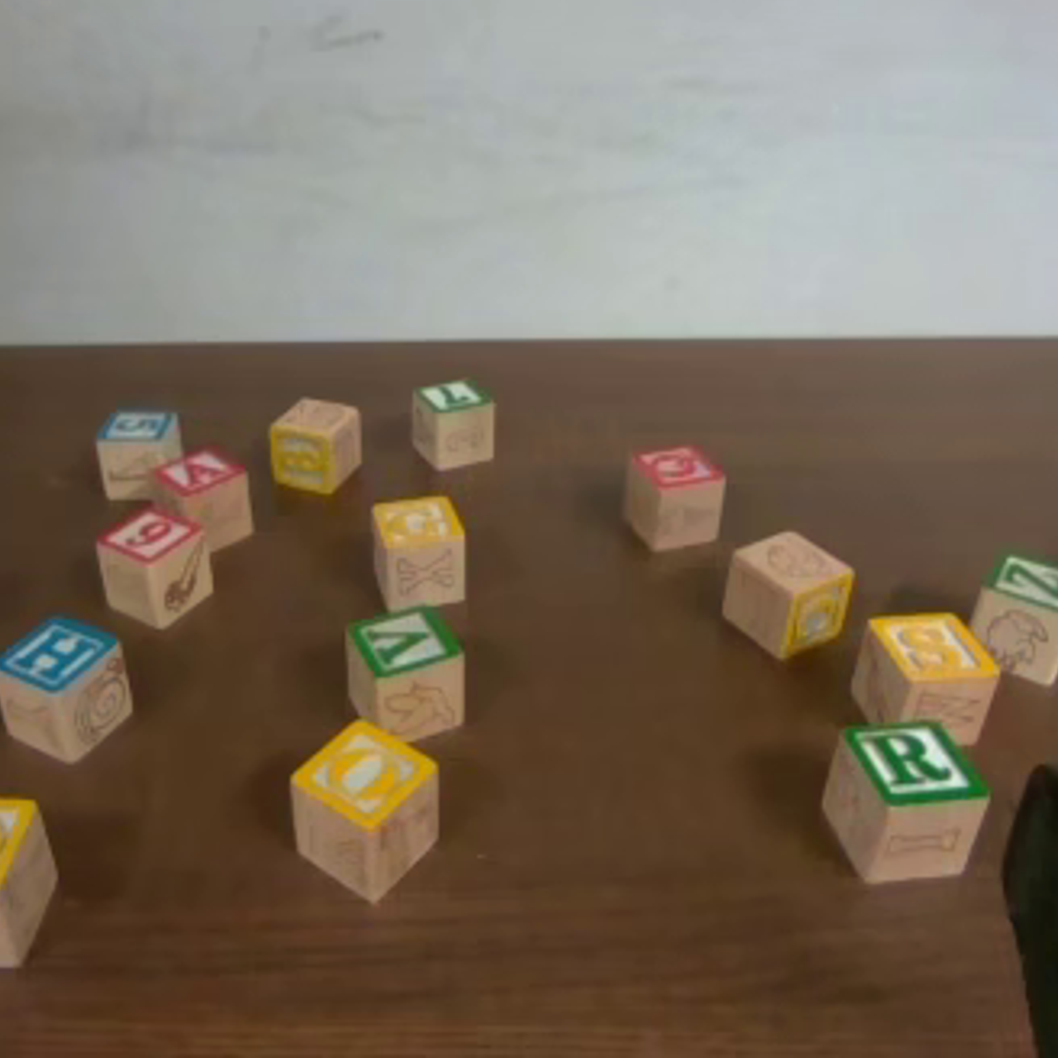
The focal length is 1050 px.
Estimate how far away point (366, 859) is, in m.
0.282
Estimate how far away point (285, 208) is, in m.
0.589
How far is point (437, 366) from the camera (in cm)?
60.2
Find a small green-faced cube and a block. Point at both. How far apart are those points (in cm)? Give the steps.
Small green-faced cube: pixel (911, 798), depth ≈ 28.2 cm
Block: pixel (366, 785), depth ≈ 28.8 cm
Offset in the image plane ≈ 14.8 cm
Depth offset = 28.8 - 28.2 = 0.6 cm
Straight-line distance = sqrt(offset in the image plane^2 + depth offset^2) = sqrt(14.8^2 + 0.6^2) = 14.8 cm
